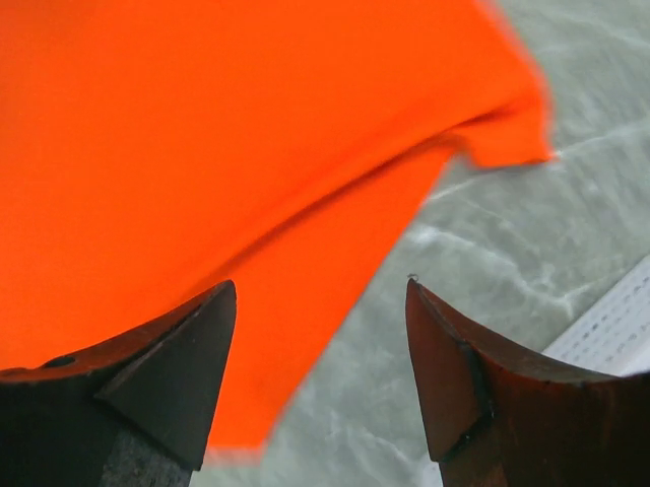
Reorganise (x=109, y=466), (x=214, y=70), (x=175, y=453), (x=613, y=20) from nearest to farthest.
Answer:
1. (x=109, y=466)
2. (x=175, y=453)
3. (x=214, y=70)
4. (x=613, y=20)

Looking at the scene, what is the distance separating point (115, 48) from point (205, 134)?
0.079 metres

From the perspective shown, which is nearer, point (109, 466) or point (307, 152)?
point (109, 466)

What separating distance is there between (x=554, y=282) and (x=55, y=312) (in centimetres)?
38.6

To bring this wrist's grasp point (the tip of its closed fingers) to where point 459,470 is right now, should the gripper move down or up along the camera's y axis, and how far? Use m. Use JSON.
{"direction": "down", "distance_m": 0.031}

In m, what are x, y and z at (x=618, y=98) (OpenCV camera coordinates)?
(0.225, -0.112, 0.311)

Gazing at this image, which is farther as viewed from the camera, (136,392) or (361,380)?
(361,380)

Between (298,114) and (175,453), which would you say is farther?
(298,114)

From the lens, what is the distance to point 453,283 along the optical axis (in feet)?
1.044

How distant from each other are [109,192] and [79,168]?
0.079 ft

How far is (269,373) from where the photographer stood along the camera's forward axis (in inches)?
12.20

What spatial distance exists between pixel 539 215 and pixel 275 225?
0.687ft

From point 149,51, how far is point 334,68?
0.408 feet

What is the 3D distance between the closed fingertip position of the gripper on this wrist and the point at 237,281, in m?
0.159

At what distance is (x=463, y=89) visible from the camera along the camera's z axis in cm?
28.5

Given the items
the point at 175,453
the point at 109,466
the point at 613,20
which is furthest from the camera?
the point at 613,20

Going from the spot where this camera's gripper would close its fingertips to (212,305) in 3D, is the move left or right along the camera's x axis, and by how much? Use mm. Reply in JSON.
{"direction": "left", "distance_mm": 31}

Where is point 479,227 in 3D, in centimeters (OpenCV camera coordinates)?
(11.6, -1.1, 31.4)

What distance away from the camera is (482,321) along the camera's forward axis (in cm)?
32.6

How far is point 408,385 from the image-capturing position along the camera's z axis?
32.7 centimetres

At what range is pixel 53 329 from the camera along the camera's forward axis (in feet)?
0.936

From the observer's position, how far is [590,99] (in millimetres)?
308

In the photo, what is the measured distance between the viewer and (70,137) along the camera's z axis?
267 mm

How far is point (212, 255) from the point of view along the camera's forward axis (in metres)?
0.289

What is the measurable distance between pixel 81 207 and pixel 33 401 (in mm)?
266

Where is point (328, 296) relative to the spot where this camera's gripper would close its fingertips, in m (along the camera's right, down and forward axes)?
(0.002, 0.024, 0.156)

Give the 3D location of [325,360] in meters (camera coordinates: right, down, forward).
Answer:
(-0.006, 0.094, 0.315)
